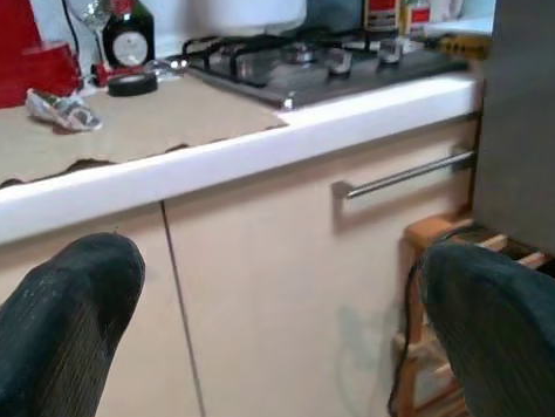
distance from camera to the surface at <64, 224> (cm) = 37
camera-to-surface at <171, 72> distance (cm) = 74
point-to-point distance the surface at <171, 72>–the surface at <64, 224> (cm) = 43
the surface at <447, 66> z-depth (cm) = 60
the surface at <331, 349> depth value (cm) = 62
